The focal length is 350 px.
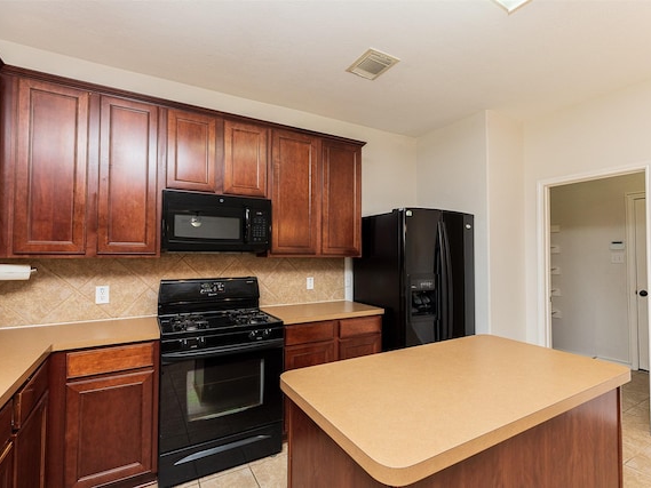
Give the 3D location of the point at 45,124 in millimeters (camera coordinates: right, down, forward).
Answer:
(-1610, -691, 2061)

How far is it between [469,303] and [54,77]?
339cm

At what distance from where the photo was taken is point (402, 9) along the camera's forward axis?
1880 millimetres

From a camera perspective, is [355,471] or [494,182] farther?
[494,182]

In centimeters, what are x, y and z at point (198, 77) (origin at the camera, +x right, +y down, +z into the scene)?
(-95, -125, 266)

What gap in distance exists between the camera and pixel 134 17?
1.99 metres

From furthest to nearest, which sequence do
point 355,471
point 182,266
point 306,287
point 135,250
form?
point 306,287, point 182,266, point 135,250, point 355,471

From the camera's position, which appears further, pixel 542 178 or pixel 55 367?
pixel 542 178

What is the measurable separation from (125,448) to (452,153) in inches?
138

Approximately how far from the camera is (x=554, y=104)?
3052 mm

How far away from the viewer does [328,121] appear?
345 centimetres

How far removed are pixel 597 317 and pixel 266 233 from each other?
167 inches

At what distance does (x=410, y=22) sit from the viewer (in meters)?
1.98

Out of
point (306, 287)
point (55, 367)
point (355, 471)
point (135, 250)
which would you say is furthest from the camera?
point (306, 287)

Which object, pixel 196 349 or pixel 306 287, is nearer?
pixel 196 349

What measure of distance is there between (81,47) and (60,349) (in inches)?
73.6

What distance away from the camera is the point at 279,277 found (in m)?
3.12

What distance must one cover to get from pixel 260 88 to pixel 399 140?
172 centimetres

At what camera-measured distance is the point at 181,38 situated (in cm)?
218

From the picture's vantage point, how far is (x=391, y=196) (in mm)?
3803

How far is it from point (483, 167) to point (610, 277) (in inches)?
96.3

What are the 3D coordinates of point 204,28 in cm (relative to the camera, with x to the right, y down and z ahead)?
(-71, -127, 207)

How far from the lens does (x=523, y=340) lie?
10.9 ft
